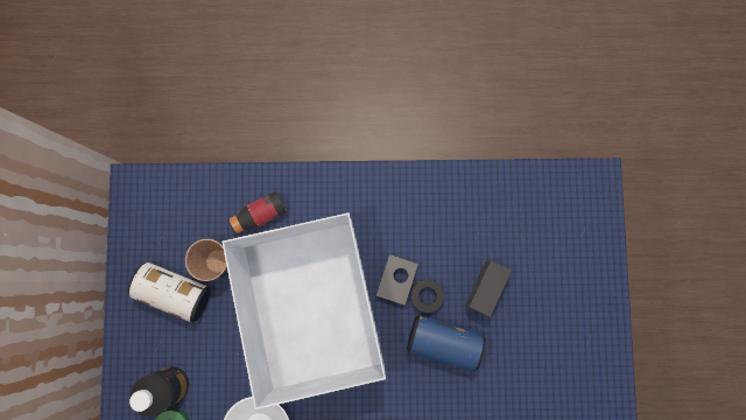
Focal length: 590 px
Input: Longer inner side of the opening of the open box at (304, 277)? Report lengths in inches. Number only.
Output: 10.0
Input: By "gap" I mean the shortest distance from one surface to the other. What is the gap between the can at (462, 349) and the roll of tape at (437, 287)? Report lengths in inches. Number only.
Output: 0.3
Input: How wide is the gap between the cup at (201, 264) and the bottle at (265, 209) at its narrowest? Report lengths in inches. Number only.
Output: 1.4
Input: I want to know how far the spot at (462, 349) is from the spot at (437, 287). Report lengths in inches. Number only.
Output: 4.6
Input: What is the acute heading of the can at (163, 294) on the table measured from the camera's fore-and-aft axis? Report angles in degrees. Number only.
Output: 68
